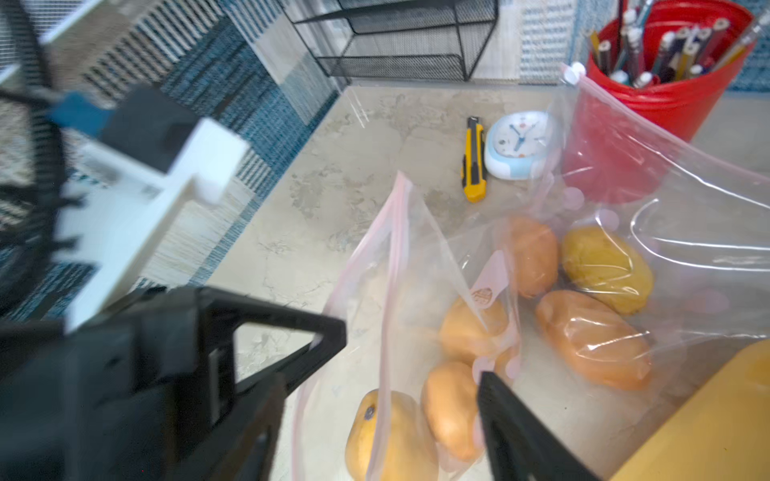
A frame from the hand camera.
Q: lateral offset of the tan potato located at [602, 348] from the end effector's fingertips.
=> Right 18.4 centimetres.
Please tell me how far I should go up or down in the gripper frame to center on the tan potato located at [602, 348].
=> Down 8.9 centimetres.
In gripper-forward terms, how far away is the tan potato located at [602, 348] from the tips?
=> 10.2 centimetres.
